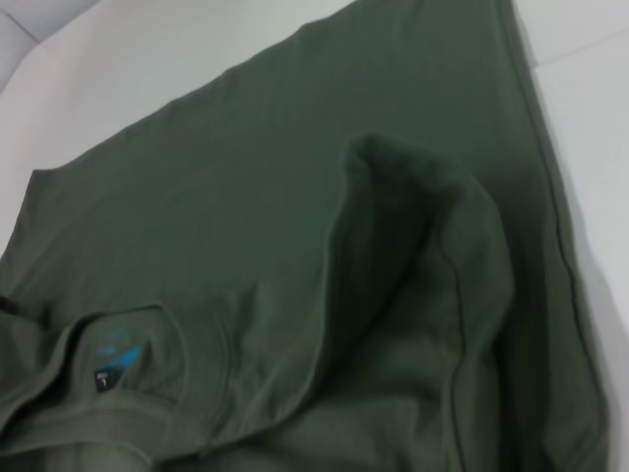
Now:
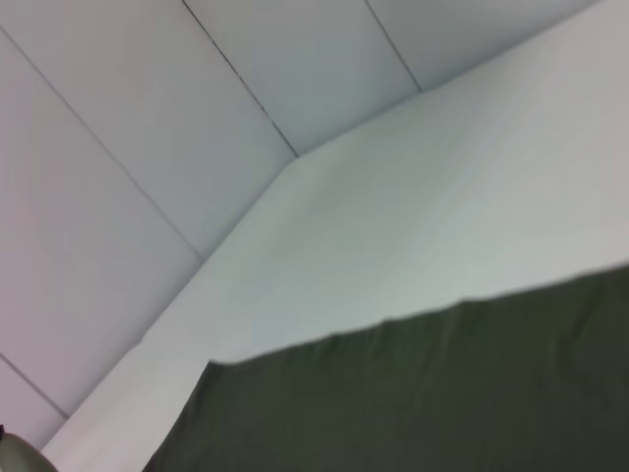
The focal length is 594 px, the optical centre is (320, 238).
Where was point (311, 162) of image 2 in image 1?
[53, 49]
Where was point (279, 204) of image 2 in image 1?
[18, 111]
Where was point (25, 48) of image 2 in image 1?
out of view
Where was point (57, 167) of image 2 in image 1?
out of view
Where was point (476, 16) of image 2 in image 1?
out of view
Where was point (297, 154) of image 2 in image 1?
[35, 39]
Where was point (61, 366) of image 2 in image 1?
out of view
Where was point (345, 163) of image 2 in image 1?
[96, 47]
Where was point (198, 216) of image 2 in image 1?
out of view
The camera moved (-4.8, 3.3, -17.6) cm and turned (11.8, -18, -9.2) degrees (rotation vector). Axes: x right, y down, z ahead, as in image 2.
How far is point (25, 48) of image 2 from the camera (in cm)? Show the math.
Same point in image 1: out of view, so can't triangulate
Depth ≈ 105.3 cm
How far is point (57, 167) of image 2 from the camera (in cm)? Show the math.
Same point in image 1: out of view, so can't triangulate
Depth ≈ 105.6 cm
